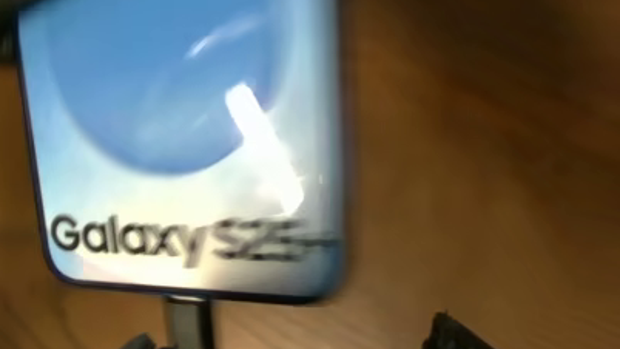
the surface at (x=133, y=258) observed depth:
11 cm
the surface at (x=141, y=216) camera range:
11 cm
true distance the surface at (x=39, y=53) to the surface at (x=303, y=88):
6 cm
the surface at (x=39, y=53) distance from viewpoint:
11 cm
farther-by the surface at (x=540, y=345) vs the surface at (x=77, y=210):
16 cm
